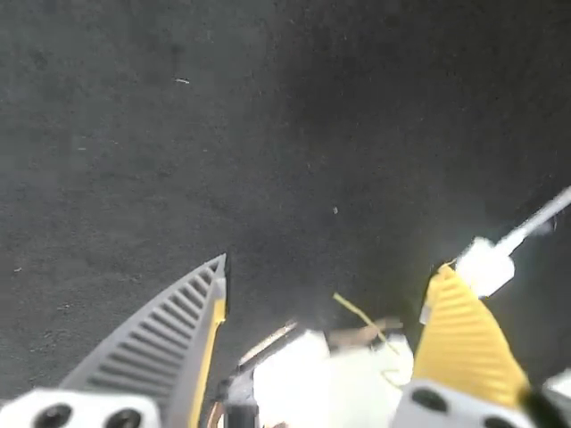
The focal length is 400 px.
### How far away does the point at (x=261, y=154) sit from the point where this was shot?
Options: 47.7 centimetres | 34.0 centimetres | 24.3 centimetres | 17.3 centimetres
17.3 centimetres

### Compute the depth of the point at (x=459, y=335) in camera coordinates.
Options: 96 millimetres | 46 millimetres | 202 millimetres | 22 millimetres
96 millimetres

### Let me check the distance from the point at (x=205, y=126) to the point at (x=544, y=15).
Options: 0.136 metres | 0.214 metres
0.136 metres

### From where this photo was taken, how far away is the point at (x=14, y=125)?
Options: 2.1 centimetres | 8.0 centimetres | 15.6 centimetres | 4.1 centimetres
15.6 centimetres

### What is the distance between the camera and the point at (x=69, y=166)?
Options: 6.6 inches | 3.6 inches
6.6 inches

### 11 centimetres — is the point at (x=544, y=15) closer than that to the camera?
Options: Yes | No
No

